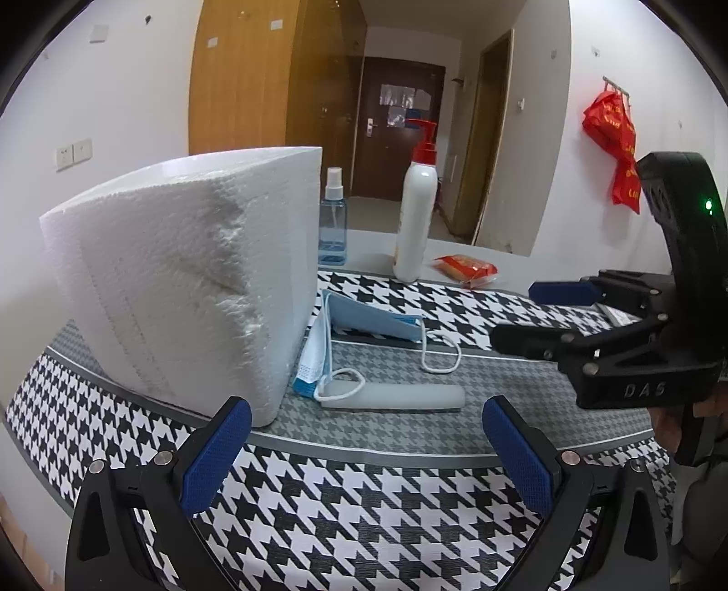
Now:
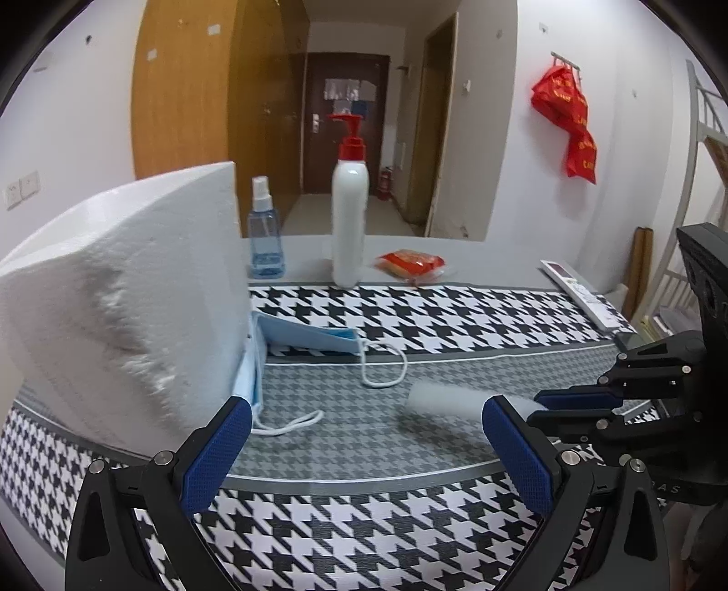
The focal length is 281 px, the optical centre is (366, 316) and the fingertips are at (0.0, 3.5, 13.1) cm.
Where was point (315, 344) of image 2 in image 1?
[378, 327]
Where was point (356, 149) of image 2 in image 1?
[428, 153]
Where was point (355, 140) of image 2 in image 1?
[428, 144]
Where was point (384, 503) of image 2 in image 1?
[434, 478]
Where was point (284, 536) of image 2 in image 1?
[333, 502]
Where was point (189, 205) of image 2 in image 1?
[292, 175]
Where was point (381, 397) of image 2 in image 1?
[436, 381]
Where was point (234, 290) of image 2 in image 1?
[309, 265]
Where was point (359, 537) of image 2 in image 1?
[407, 508]
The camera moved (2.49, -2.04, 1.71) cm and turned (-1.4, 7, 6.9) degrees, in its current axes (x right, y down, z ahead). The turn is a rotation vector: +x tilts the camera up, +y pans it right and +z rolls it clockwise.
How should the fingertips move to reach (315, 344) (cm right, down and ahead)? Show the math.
In image 1: (378, 327)
Lens distortion: small
With the camera's turn undone = (378, 327) rotated by (1.4, -7, -6.9) degrees = (345, 321)
Parallax in x = 345 − 315 = 30 px
Pixels from centre = 345 − 366 = -21 px
Depth = (focal length × move right − pixels from centre × move ahead) / parallax = (281 × 2.49 − (-21) × 1.71) / 30 = (699.69 − (-35.91)) / 30 = 735.6 / 30 = 24.5 cm
Right of the camera = (x − centre x) × depth / focal length = (315 − 366) × 24.5 / 281 = -4.4 cm
Down from the camera = (y − centre y) × depth / focal length = (344 − 316) × 24.5 / 281 = 2.4 cm
From the fingertips = (right, down, depth) − fingertips = (-4.4, 2.4, 24.5) − (0.0, 3.5, 13.1) = (-4.4, -1.1, 11.4) cm
Is that point where the fingertips would close? no
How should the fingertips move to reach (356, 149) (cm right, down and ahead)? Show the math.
In image 1: (428, 153)
Lens distortion: too large to triangulate
Estimated depth ≈ 25.4 cm
Right of the camera ≈ -1.1 cm
Down from the camera ≈ -17.3 cm
From the fingertips = (right, down, depth) − fingertips = (-1.1, -17.3, 25.4) − (0.0, 3.5, 13.1) = (-1.1, -20.8, 12.3) cm
Is that point where the fingertips would close? no
